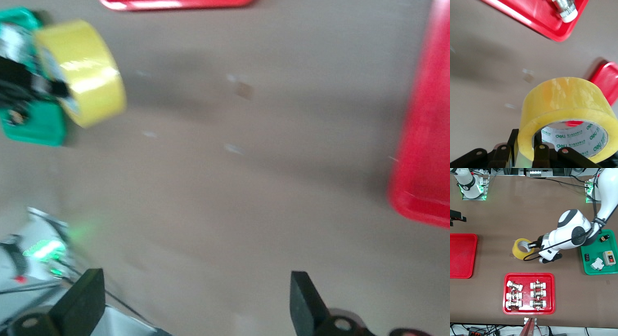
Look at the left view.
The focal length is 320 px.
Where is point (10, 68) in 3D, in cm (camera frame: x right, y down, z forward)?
(-28.8, -13.3, 41.5)

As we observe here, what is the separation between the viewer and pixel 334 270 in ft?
1.932

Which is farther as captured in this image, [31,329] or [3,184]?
[3,184]

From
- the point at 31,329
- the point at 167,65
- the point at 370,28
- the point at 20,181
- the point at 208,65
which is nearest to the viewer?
the point at 31,329

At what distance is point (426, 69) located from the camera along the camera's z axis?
39.0 cm

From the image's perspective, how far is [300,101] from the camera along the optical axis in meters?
0.511

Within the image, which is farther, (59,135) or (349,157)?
(59,135)

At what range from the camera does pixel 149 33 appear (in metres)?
0.600

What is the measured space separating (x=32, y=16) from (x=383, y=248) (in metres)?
0.866

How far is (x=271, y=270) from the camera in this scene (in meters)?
0.660

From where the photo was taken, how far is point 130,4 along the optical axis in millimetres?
571

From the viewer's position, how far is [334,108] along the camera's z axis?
0.490 m

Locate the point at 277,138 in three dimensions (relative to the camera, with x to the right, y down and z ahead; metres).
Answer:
(0.092, -0.051, 0.552)

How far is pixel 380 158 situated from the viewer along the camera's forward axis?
1.585ft

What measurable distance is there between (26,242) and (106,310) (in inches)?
13.38

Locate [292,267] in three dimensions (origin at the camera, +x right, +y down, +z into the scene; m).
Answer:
(0.134, 0.199, 0.633)

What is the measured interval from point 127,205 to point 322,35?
1.968 feet

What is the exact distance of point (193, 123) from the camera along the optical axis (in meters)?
0.625

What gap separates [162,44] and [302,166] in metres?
0.347

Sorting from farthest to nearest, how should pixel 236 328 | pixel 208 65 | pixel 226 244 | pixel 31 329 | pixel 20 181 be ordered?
pixel 20 181
pixel 236 328
pixel 226 244
pixel 208 65
pixel 31 329

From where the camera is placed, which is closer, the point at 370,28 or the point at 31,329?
the point at 31,329

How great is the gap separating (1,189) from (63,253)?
353 millimetres

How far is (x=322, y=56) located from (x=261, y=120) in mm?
146
